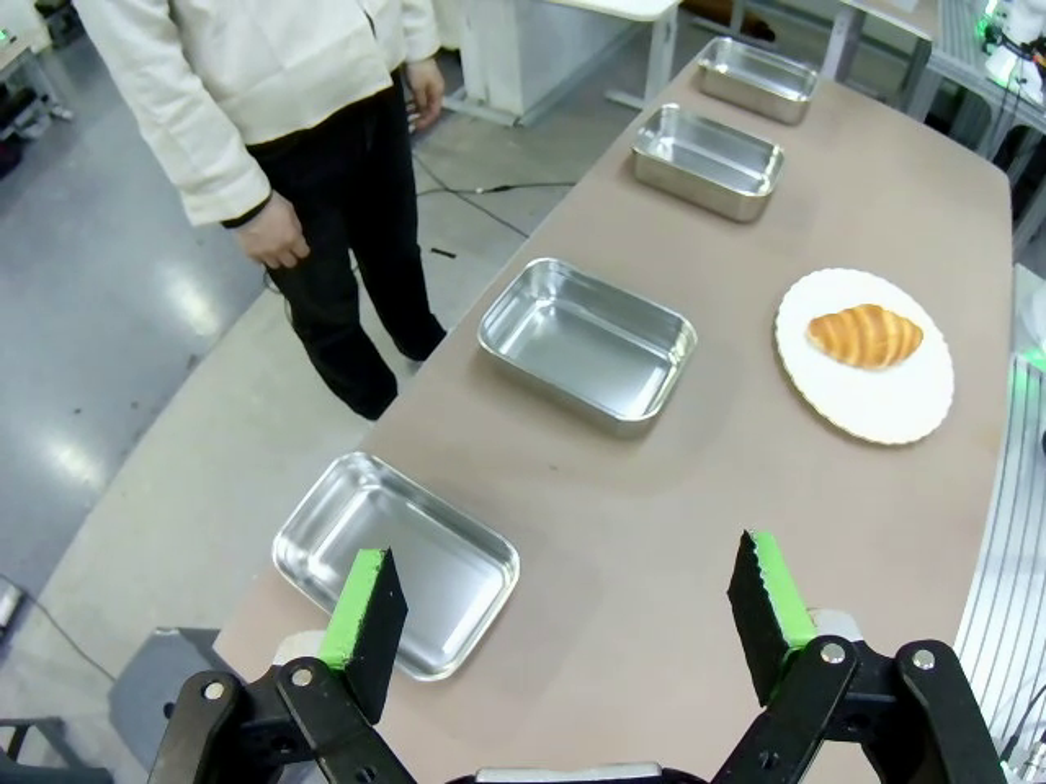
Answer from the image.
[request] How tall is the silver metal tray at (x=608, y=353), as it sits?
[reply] about 5.0 centimeters
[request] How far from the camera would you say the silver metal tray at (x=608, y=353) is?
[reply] about 58.6 centimeters
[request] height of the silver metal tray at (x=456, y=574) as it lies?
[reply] about 4.9 centimeters
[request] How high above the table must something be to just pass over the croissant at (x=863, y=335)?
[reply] about 4.9 centimeters
